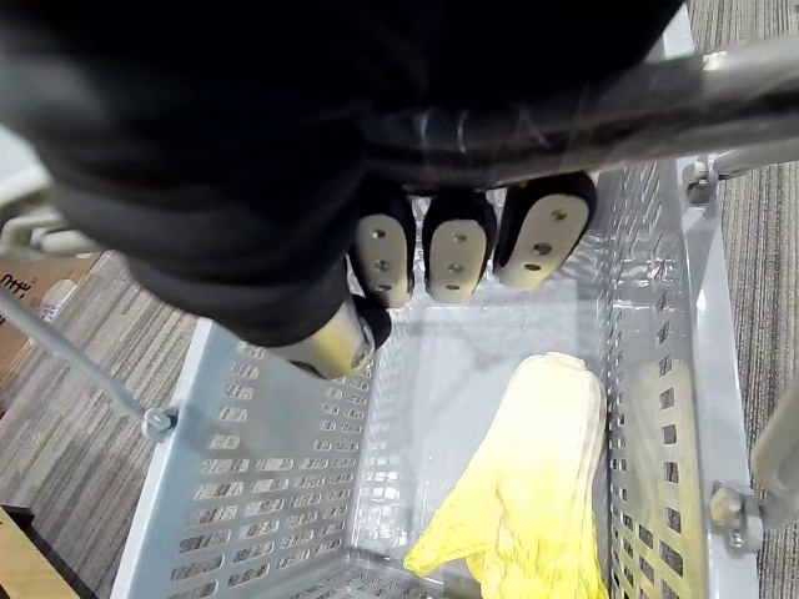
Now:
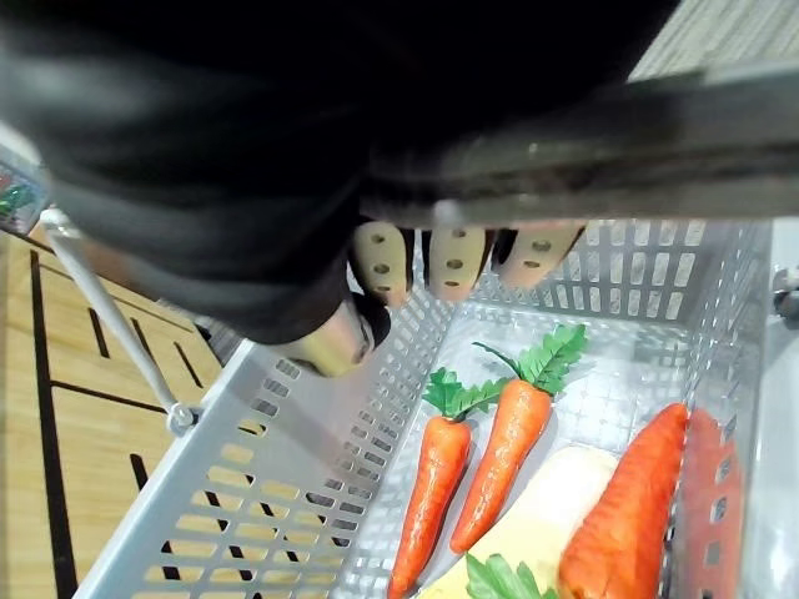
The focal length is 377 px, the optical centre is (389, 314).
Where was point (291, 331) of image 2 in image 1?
on the gripper
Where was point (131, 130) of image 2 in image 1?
on the gripper
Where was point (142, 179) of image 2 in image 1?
on the gripper
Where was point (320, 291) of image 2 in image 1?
on the gripper
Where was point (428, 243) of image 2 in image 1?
on the gripper
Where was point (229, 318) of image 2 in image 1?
on the gripper
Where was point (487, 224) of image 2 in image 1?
on the gripper
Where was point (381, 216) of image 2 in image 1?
on the gripper
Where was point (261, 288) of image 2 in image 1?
on the gripper
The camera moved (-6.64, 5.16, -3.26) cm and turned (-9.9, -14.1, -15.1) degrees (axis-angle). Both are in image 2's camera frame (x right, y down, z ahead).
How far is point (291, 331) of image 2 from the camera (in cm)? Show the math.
Match in image 1: it moves with the camera, so can't triangulate
Depth: about 8.1 cm
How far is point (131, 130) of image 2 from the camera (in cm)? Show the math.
Match in image 1: it moves with the camera, so can't triangulate
Depth: about 4.3 cm
